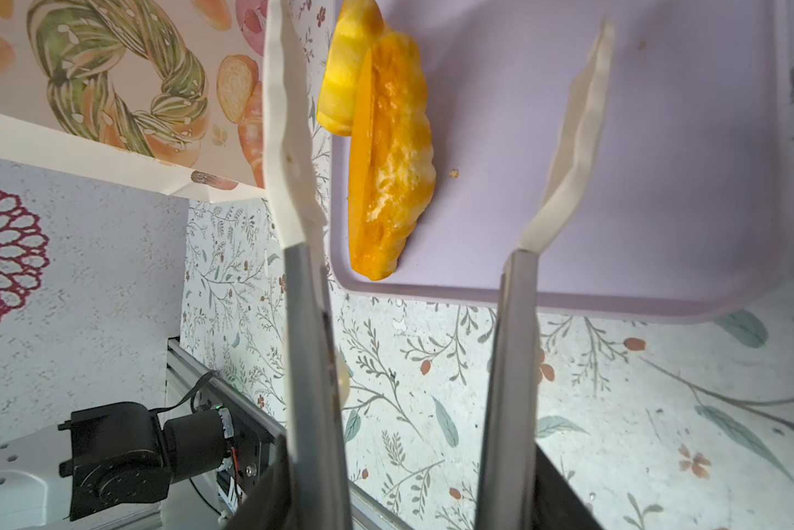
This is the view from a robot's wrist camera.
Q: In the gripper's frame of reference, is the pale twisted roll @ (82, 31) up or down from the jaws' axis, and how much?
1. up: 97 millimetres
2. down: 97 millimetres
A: 1. up: 97 millimetres
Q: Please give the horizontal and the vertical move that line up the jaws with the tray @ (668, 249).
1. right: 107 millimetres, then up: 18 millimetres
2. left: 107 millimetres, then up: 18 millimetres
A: 1. right: 107 millimetres, then up: 18 millimetres
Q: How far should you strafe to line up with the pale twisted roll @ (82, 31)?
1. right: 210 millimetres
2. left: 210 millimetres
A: 2. left: 210 millimetres
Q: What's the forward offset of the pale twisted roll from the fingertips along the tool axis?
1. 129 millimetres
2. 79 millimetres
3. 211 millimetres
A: 3. 211 millimetres
